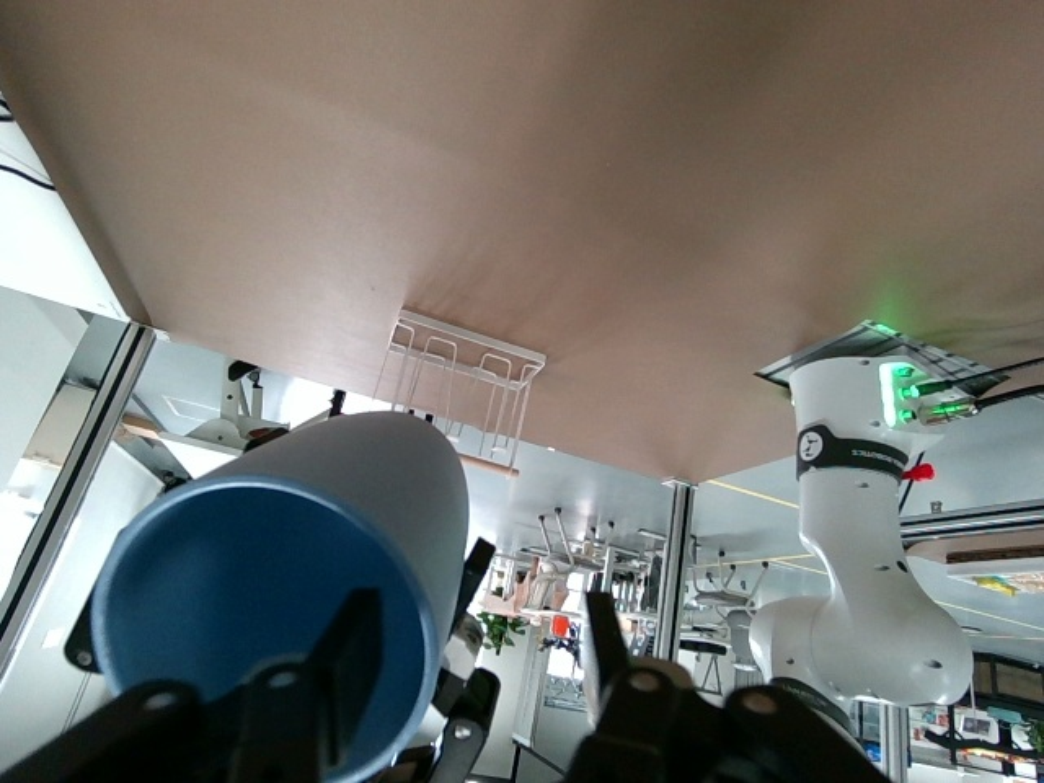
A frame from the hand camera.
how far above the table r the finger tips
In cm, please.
roughly 40.5 centimeters

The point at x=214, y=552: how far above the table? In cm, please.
roughly 40.0 centimeters

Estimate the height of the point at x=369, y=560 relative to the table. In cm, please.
roughly 39.2 centimeters

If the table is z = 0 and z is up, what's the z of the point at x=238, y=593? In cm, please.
roughly 41.0 centimeters

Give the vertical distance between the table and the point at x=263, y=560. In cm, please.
roughly 39.9 centimeters

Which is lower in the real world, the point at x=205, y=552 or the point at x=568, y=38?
the point at x=568, y=38

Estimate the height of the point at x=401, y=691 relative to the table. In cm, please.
roughly 42.6 centimeters

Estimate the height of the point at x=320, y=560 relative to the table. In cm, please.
roughly 39.5 centimeters

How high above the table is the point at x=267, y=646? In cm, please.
roughly 42.3 centimeters

